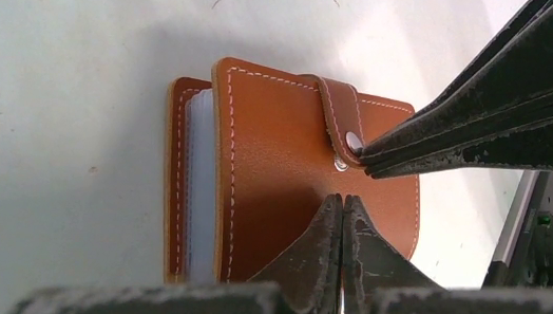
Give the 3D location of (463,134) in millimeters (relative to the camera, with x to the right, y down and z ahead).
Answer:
(48, -6, 111)

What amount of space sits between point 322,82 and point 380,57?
3.69 inches

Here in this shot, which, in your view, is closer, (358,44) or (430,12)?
(358,44)

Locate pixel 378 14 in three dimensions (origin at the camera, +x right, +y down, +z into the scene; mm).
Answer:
(54, -75, 233)

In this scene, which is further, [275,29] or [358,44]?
[358,44]

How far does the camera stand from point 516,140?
99 mm

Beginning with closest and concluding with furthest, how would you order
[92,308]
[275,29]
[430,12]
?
[92,308], [275,29], [430,12]

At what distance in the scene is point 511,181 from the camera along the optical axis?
0.355m

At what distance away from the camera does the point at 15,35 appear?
117 mm

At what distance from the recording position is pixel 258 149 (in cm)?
12.8

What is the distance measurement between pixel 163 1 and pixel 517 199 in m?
0.331

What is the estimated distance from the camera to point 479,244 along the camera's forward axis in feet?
0.967

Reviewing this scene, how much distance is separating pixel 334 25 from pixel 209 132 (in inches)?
3.95

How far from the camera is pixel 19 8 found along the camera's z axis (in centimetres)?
11.8

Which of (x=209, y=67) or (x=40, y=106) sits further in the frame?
(x=209, y=67)

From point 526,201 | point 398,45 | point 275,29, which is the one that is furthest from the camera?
point 526,201

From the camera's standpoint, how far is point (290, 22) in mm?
184

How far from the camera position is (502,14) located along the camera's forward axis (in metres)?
0.384

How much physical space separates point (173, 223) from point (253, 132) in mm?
37

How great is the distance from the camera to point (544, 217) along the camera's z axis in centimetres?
36.4

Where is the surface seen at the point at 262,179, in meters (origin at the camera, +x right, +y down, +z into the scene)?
(-0.003, 0.006, 0.128)

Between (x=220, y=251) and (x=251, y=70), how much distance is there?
0.050 meters

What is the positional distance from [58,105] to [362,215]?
82mm
